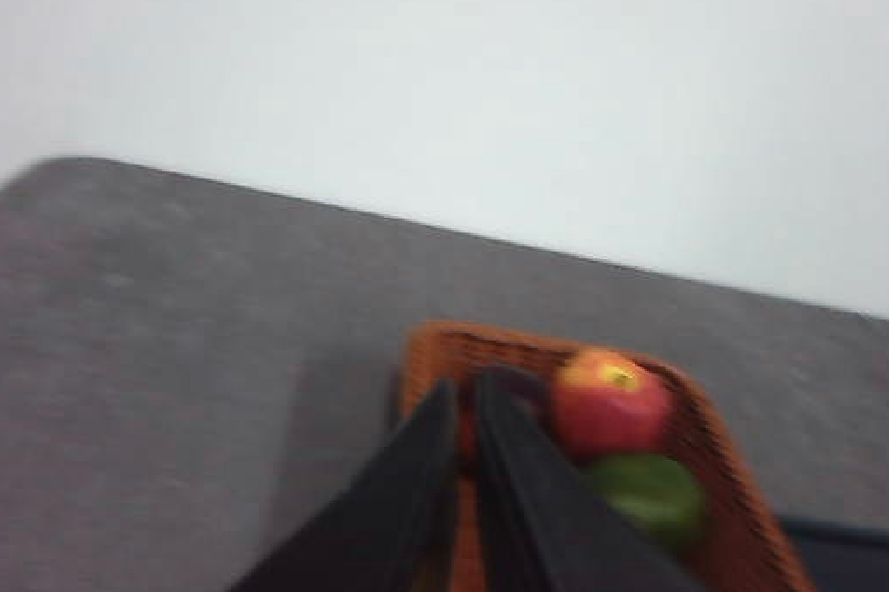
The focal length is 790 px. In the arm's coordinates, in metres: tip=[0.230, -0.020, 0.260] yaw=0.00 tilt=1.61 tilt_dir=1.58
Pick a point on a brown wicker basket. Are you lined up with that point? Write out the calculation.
Brown wicker basket: at (745, 559)
Going straight down, the gripper lands: below the picture
Offset right in the picture ≈ 0.185 m
Offset up in the picture ≈ 0.214 m
Picture right, in the arm's axes = (cos(yaw), sin(yaw)) = (cos(0.00), sin(0.00)) = (1.000, 0.000)
Picture up, in the arm's axes = (-sin(yaw), cos(yaw)) = (0.000, 1.000)
Move = offset right × picture right + offset up × picture up = 0.185 × (1.000, 0.000) + 0.214 × (0.000, 1.000) = (0.185, 0.214) m
Goal = tip + move = (0.230, -0.020) + (0.185, 0.214) = (0.415, 0.194) m
Distance to move = √(0.185² + 0.214²) = 0.283 m
Lined up (within 0.02 m)? 0.283 ≥ 0.02, so no
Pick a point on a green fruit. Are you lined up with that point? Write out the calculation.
Green fruit: at (653, 490)
Going straight down, the gripper lands: below the picture
Offset right in the picture ≈ 0.138 m
Offset up in the picture ≈ 0.236 m
Picture right, in the arm's axes = (cos(yaw), sin(yaw)) = (cos(0.00), sin(0.00)) = (1.000, 0.000)
Picture up, in the arm's axes = (-sin(yaw), cos(yaw)) = (0.000, 1.000)
Move = offset right × picture right + offset up × picture up = 0.138 × (1.000, 0.000) + 0.236 × (0.000, 1.000) = (0.138, 0.236) m
Goal = tip + move = (0.230, -0.020) + (0.138, 0.236) = (0.368, 0.216) m
Distance to move = √(0.138² + 0.236²) = 0.273 m
Lined up (within 0.02 m)? 0.273 ≥ 0.02, so no
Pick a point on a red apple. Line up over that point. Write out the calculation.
Red apple: at (611, 406)
Going straight down, the gripper lands: below the picture
Offset right in the picture ≈ 0.120 m
Offset up in the picture ≈ 0.284 m
Picture right, in the arm's axes = (cos(yaw), sin(yaw)) = (cos(0.00), sin(0.00)) = (1.000, 0.000)
Picture up, in the arm's axes = (-sin(yaw), cos(yaw)) = (0.000, 1.000)
Move = offset right × picture right + offset up × picture up = 0.120 × (1.000, 0.000) + 0.284 × (0.000, 1.000) = (0.120, 0.284) m
Goal = tip + move = (0.230, -0.020) + (0.120, 0.284) = (0.350, 0.264) m
Distance to move = √(0.120² + 0.284²) = 0.308 m
Lined up to begin with (within 0.02 m)? 0.308 ≥ 0.02, so no
